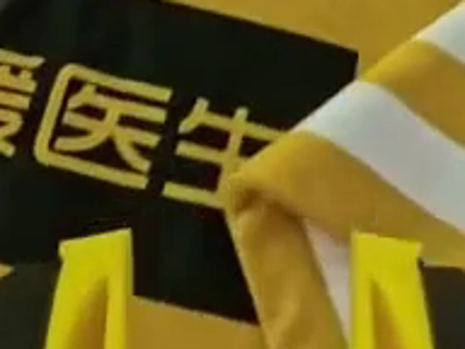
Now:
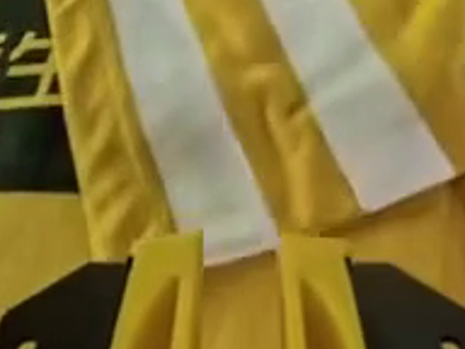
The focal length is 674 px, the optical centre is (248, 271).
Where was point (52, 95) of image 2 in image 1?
[235, 201]
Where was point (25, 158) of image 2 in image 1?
[203, 267]
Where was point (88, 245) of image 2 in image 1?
out of view
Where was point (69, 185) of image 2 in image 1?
[258, 320]
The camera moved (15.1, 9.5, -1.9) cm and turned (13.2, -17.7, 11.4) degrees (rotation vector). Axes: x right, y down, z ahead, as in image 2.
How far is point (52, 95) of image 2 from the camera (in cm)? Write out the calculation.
Match in image 1: (235, 201)
Lens distortion: too large to triangulate
Depth by eye ≈ 25.9 cm
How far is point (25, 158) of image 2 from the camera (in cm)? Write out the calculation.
Match in image 1: (203, 267)
Lens distortion: too large to triangulate
Depth by eye ≈ 25.1 cm
